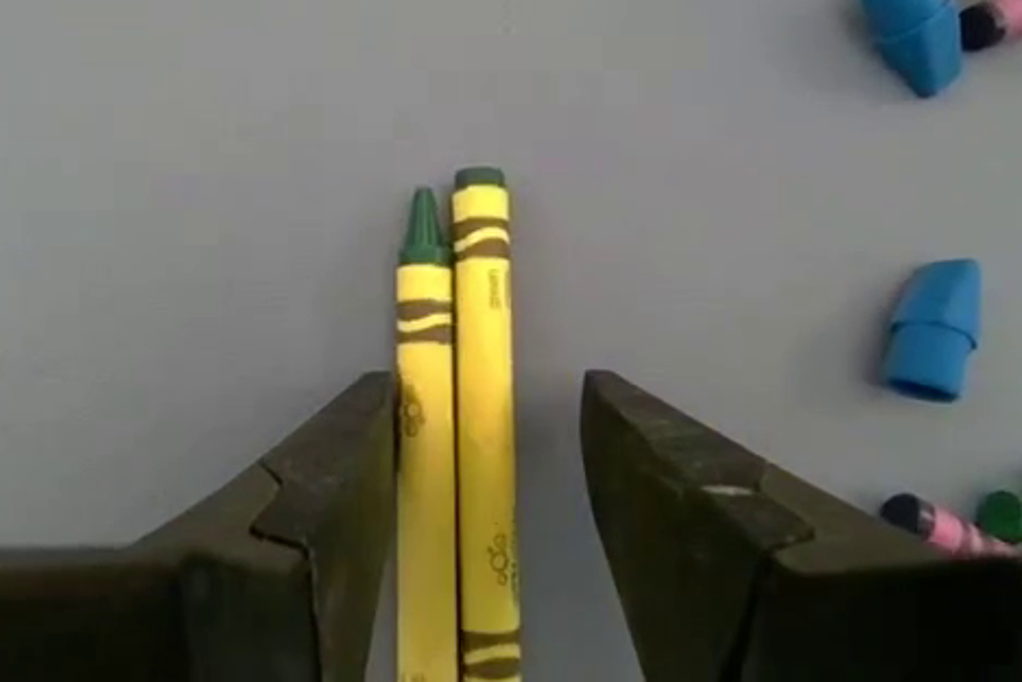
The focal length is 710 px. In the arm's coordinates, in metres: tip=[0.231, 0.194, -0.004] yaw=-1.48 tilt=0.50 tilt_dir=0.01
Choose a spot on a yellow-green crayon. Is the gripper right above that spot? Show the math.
Yellow-green crayon: pixel (424, 256)
Where the gripper would land: (494, 405)
Error right in the image ≈ -0.011 m
Error up in the image ≈ 0.022 m
Image right, in the arm's axes = (cos(yaw), sin(yaw)) = (cos(-1.48), sin(-1.48)) = (0.091, -0.996)
Image up, in the arm's axes = (-sin(yaw), cos(yaw)) = (0.996, 0.091)
Move = error right * image right + error up * image up = -0.011 * (0.091, -0.996) + 0.022 * (0.996, 0.091) = (0.021, 0.013) m
New position = tip + move = (0.231, 0.194) + (0.021, 0.013) = (0.252, 0.207) m
Length of the move = sqrt(0.021^2 + 0.013^2) = 0.025 m
Lined up (within 0.02 m)? 0.025 >= 0.02, so no
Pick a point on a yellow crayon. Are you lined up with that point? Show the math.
Yellow crayon: pixel (479, 200)
Where the gripper would land: (494, 405)
Error right in the image ≈ -0.002 m
Error up in the image ≈ 0.031 m
Image right, in the arm's axes = (cos(yaw), sin(yaw)) = (cos(-1.48), sin(-1.48)) = (0.091, -0.996)
Image up, in the arm's axes = (-sin(yaw), cos(yaw)) = (0.996, 0.091)
Move = error right * image right + error up * image up = -0.002 * (0.091, -0.996) + 0.031 * (0.996, 0.091) = (0.031, 0.005) m
New position = tip + move = (0.231, 0.194) + (0.031, 0.005) = (0.262, 0.199) m
Length of the move = sqrt(0.031^2 + 0.005^2) = 0.031 m
Lined up (within 0.02 m)? 0.031 >= 0.02, so no
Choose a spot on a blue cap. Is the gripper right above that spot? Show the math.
Blue cap: pixel (935, 324)
Where the gripper would land: (494, 405)
Error right in the image ≈ 0.072 m
Error up in the image ≈ 0.012 m
Image right, in the arm's axes = (cos(yaw), sin(yaw)) = (cos(-1.48), sin(-1.48)) = (0.091, -0.996)
Image up, in the arm's axes = (-sin(yaw), cos(yaw)) = (0.996, 0.091)
Move = error right * image right + error up * image up = 0.072 * (0.091, -0.996) + 0.012 * (0.996, 0.091) = (0.019, -0.071) m
New position = tip + move = (0.231, 0.194) + (0.019, -0.071) = (0.250, 0.123) m
Length of the move = sqrt(0.019^2 + (-0.071)^2) = 0.073 m
Lined up (within 0.02 m)? 0.073 >= 0.02, so no
